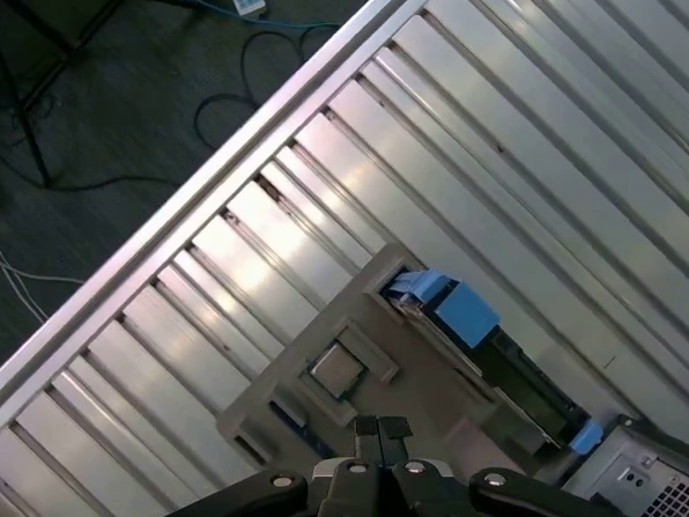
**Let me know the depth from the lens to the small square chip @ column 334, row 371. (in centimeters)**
Around 35.8 centimeters.

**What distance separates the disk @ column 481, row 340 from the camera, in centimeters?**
Around 22.2 centimeters.

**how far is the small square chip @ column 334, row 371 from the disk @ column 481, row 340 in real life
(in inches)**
Around 6.4 inches.

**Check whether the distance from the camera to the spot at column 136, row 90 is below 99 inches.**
Yes.

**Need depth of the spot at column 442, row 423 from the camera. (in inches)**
Around 14.4 inches.

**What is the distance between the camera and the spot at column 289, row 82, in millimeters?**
Around 385 millimeters.

